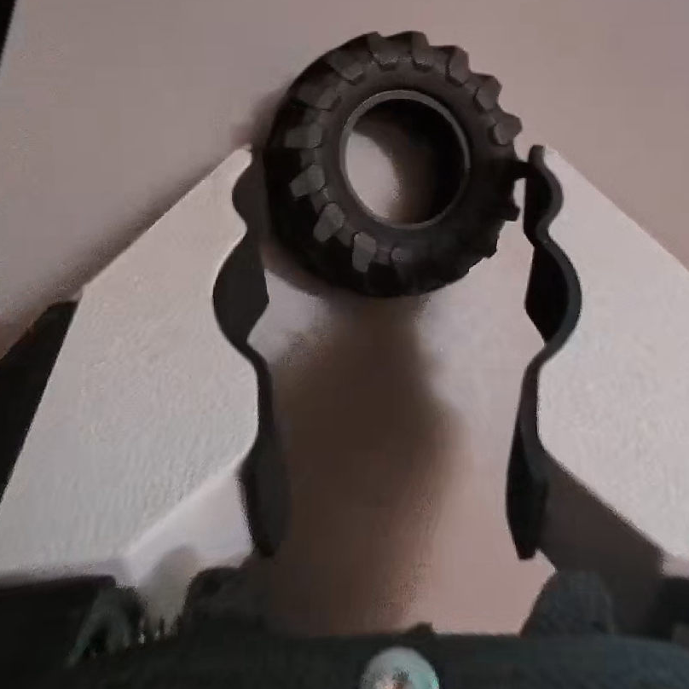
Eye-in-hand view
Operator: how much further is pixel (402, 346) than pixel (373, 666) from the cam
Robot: 4.2 inches.
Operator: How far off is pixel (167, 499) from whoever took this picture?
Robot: 2.9 inches.
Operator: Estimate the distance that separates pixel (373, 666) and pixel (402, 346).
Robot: 4.3 inches.
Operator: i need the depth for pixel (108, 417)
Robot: 3.2 inches.
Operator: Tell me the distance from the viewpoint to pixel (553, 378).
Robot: 3.2 inches.
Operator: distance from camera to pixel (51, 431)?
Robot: 3.1 inches.
